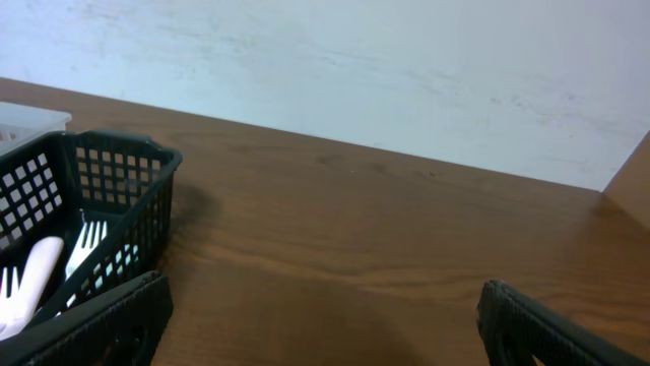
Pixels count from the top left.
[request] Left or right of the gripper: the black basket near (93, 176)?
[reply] Left.
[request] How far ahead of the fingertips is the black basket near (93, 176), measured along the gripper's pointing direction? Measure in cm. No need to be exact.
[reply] Approx. 23 cm.
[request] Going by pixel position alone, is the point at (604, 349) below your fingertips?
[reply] Yes.
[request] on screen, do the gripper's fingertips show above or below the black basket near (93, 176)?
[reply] Below.
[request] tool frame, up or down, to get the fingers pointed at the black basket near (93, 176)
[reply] Down.
